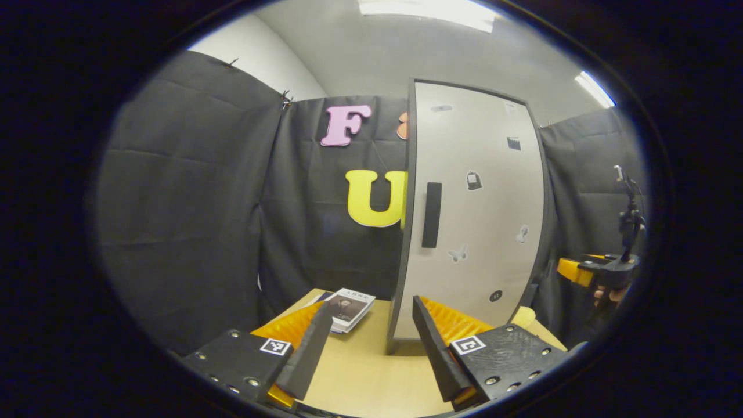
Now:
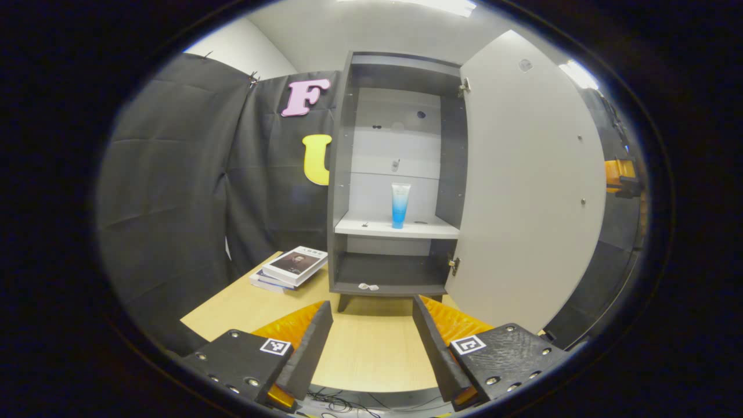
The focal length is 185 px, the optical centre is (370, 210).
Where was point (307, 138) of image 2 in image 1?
[351, 173]
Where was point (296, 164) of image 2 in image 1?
[339, 201]
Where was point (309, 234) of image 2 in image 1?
[353, 276]
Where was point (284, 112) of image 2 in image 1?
[324, 141]
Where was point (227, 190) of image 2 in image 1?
[262, 223]
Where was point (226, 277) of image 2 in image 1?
[256, 310]
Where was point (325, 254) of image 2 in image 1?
[371, 298]
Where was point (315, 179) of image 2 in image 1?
[360, 219]
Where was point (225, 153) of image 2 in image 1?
[258, 182]
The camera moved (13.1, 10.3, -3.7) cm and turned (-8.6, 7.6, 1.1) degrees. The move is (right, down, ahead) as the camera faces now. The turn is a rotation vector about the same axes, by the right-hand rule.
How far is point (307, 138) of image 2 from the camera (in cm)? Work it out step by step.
In image 1: (351, 173)
Lens distortion: too large to triangulate
Depth by eye ≈ 97.1 cm
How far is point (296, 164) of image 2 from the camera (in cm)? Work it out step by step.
In image 1: (339, 201)
Lens distortion: too large to triangulate
Depth by eye ≈ 98.5 cm
